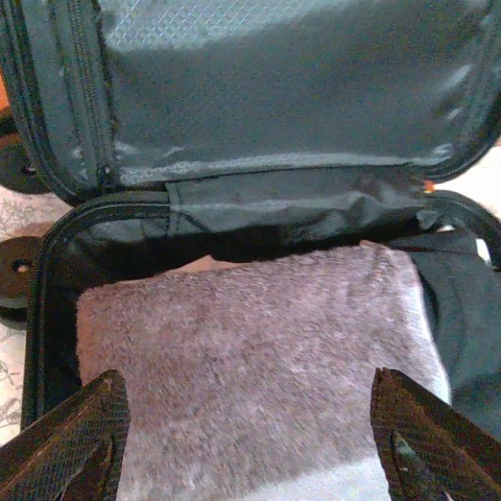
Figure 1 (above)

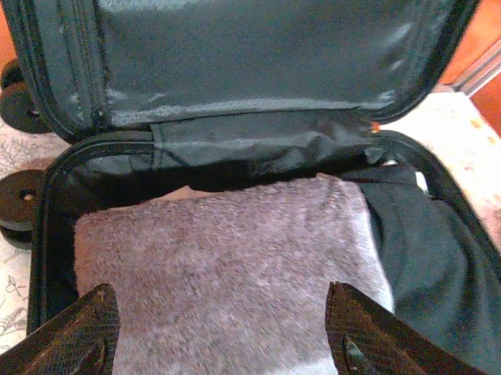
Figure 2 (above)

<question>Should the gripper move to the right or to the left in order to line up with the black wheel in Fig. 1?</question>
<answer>left</answer>
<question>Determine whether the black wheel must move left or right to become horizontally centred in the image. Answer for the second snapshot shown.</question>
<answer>right</answer>
